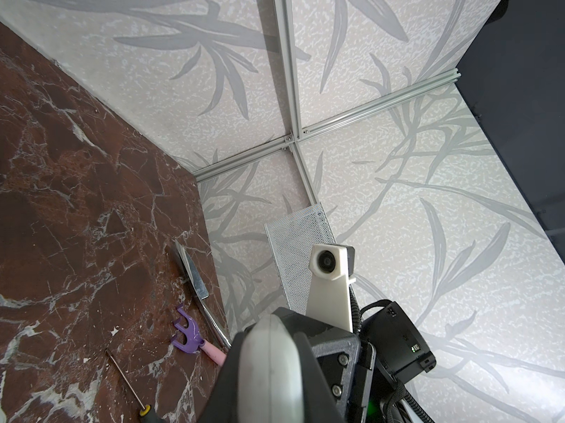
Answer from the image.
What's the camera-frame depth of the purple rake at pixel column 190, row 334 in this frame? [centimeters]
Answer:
48.2 centimetres
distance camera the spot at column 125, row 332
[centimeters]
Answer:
34.1 centimetres
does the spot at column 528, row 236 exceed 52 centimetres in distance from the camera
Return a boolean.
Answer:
true
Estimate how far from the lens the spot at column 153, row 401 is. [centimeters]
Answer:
35.2 centimetres
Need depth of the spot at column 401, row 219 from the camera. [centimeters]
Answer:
75.9 centimetres
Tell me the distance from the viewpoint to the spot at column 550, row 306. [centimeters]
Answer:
65.7 centimetres
